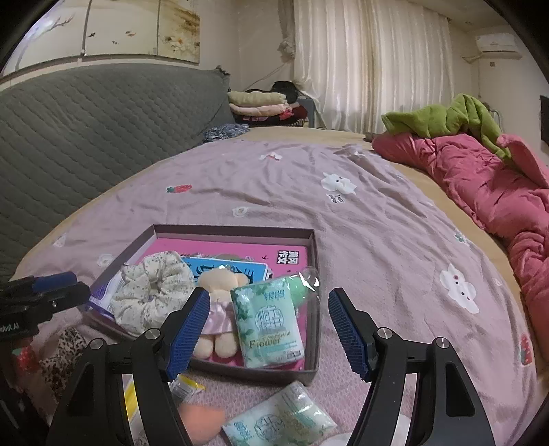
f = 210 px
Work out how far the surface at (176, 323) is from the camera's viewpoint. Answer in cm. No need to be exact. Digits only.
8
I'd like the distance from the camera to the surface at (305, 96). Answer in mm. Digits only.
2199
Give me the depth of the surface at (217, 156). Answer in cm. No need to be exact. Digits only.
75
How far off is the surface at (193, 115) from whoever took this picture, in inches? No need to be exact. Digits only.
44
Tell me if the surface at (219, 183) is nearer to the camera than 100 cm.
Yes
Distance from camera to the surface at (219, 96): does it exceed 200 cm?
No
